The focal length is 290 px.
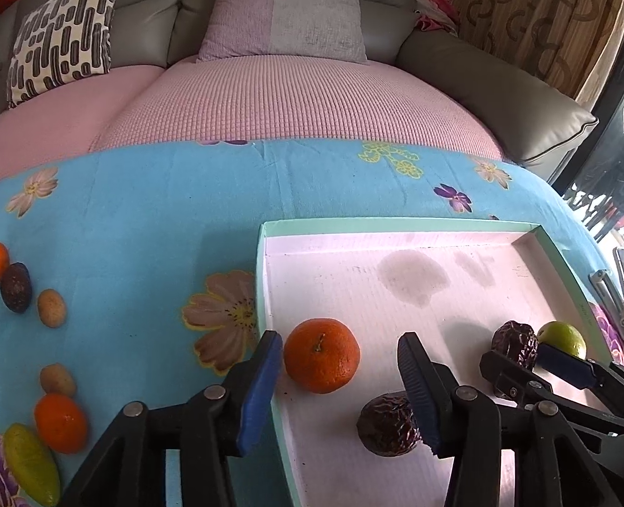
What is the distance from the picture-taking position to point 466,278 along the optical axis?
0.21 meters

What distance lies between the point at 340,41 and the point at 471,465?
73.4cm

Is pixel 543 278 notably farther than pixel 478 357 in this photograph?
Yes

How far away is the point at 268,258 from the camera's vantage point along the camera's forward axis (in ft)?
0.65

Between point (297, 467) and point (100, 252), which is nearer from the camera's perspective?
point (297, 467)

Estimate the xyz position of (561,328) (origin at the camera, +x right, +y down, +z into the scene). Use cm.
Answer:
(18.7, 5.6, 15.0)

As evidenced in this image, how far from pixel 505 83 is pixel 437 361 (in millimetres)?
651

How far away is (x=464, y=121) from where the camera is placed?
45.3 cm

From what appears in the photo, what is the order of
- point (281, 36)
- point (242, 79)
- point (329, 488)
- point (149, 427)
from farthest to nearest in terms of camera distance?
point (281, 36) > point (242, 79) > point (329, 488) > point (149, 427)

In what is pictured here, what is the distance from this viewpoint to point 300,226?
0.19m

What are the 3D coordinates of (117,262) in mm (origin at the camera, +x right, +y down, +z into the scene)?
(-147, 6, 179)

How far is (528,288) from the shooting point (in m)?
0.21

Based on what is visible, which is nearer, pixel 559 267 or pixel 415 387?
pixel 415 387

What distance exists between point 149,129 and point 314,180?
252 mm

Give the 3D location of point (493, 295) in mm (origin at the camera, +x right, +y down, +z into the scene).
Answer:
(152, 35, 204)

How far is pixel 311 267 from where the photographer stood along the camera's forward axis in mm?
197

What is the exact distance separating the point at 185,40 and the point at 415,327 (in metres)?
0.89

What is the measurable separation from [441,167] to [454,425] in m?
0.32

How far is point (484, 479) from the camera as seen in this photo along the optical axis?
39 millimetres

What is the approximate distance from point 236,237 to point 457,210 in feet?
0.72

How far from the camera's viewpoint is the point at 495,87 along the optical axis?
47.3 centimetres

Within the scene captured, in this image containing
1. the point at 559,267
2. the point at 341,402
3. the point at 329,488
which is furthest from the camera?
the point at 559,267

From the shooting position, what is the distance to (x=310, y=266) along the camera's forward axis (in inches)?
7.77
